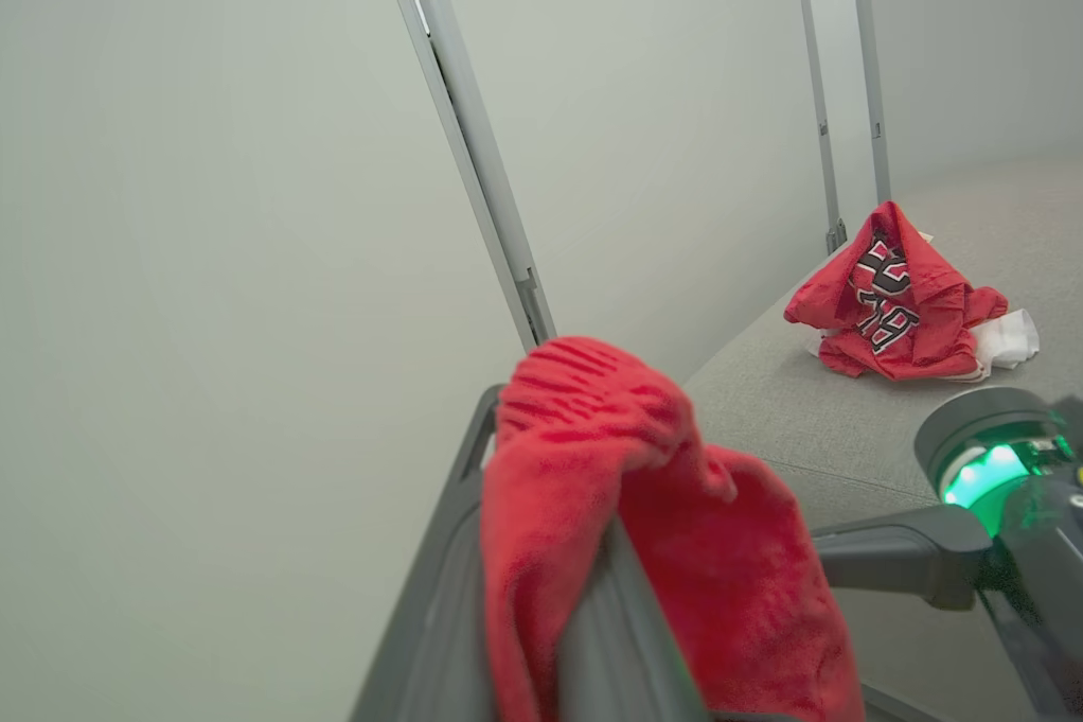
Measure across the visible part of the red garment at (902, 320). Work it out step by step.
Physical span ≈ 14.8 cm
Opposite edges: (832, 260), (965, 374)
Span in pixels = √((965 - 832)² + (374 - 260)²) = 175 px
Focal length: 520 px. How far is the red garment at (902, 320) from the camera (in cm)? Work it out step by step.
Depth = focal length × physical span / span in pixels = 520 × 14.8 / 175 = 44.0 cm
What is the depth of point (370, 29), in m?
0.606
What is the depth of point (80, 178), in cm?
44.8
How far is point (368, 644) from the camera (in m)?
0.666
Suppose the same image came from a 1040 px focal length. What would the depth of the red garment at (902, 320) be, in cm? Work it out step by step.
Depth = focal length × physical span / span in pixels = 1040 × 14.8 / 175 = 88.0 cm
